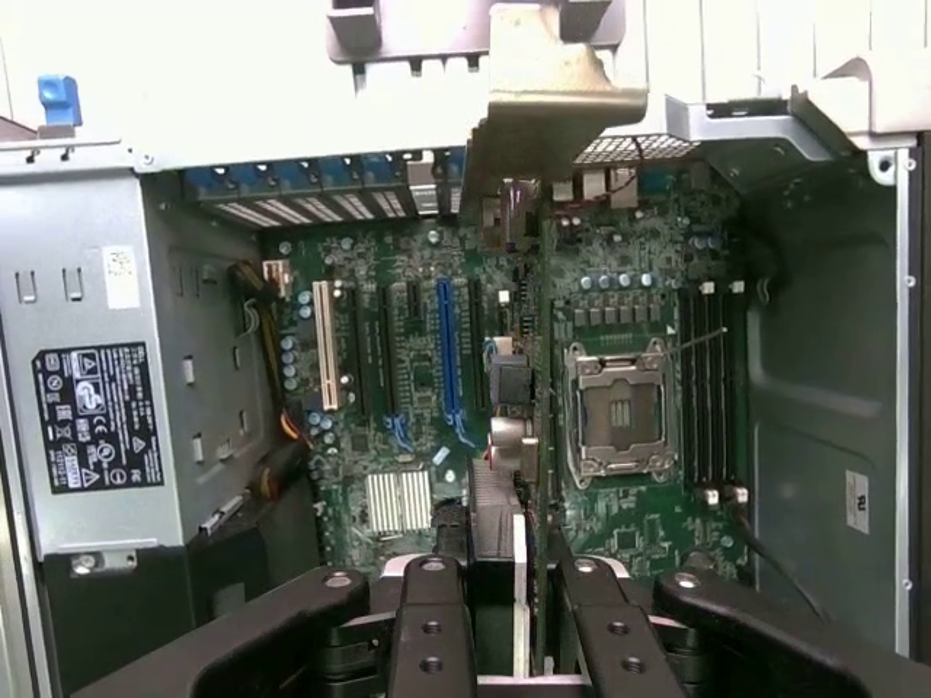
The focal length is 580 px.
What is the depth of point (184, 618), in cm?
25.6
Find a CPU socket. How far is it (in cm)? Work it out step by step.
Location: (618, 418)
Endpoints: (615, 355), (623, 474)
Span in the image = sqrt((623 - 615)**2 + (474 - 355)**2) = 119 px
Actual span ~ 8.3 cm
Distance = focal length * actual span / span in the image = 580 * 8.3 / 119 = 40.5 cm
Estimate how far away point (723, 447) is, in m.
0.399
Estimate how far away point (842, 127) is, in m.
0.242
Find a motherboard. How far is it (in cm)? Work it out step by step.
Location: (444, 349)
Endpoints: (281, 382), (745, 369)
Span in the image = sqrt((745 - 281)**2 + (382 - 369)**2) = 464 px
Actual span ~ 31.9 cm
Distance = focal length * actual span / span in the image = 580 * 31.9 / 464 = 39.9 cm
